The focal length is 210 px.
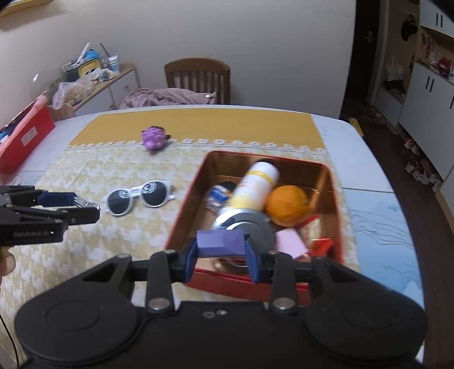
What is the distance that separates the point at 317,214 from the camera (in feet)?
0.949

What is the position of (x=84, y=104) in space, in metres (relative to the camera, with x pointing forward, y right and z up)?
(0.716, -0.599, 0.388)

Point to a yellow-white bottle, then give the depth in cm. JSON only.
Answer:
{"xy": [252, 184], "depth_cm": 27.2}

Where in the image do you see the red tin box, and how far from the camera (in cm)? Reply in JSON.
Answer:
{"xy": [181, 227], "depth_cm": 24.5}

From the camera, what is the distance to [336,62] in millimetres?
901

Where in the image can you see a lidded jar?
(244, 224)

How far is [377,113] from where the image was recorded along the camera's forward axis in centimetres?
205.5

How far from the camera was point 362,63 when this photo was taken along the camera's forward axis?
1935 millimetres

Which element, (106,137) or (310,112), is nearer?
(106,137)

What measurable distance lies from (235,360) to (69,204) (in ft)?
0.894

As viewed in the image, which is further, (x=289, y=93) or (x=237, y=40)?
(x=289, y=93)

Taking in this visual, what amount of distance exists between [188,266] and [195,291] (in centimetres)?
15.3

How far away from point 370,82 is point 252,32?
2.352m

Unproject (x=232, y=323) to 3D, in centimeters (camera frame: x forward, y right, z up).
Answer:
(5.0, 0.3, -3.5)

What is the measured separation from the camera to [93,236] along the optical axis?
0.940 ft

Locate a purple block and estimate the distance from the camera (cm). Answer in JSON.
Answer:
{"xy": [219, 243], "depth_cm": 13.7}

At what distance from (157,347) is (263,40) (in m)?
1.237

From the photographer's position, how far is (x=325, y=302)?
53 mm

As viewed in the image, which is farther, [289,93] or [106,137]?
[289,93]

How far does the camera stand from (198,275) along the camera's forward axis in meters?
0.194

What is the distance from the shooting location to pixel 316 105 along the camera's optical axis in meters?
1.131
